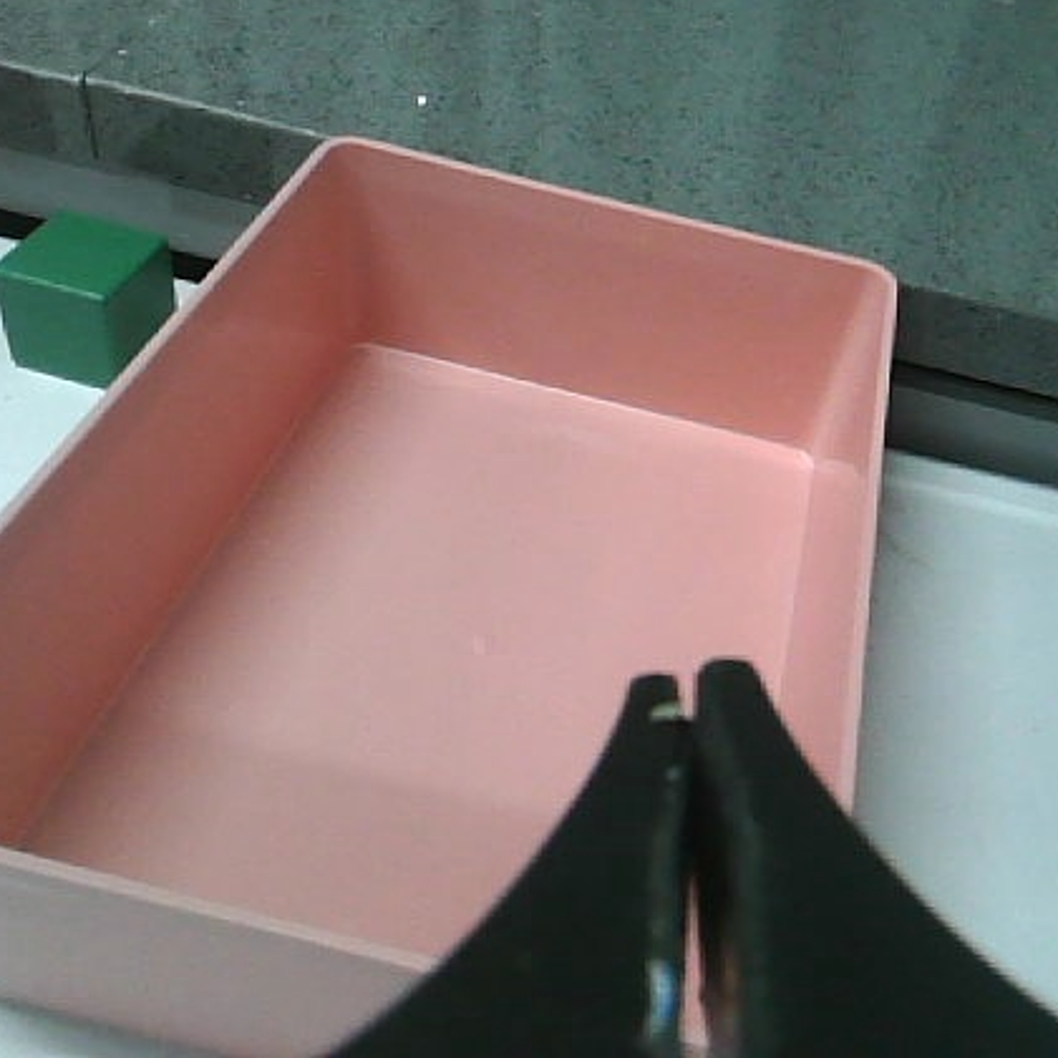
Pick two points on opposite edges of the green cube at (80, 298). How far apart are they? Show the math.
Actual span ≈ 6.7 cm
Endpoints: (60, 377), (100, 220)
Apparent span = √((100 − 60)² + (377 − 220)²) = 162 px
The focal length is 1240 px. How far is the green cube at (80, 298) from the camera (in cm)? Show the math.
Distance from the camera = focal length × actual span / apparent span = 1240 × 6.7 / 162 = 51.3 cm
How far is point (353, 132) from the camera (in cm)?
52.6
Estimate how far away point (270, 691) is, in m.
0.420
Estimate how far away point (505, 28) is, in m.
0.622
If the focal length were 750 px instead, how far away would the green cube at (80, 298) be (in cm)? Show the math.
Distance from the camera = focal length × actual span / apparent span = 750 × 6.7 / 162 = 31.0 cm
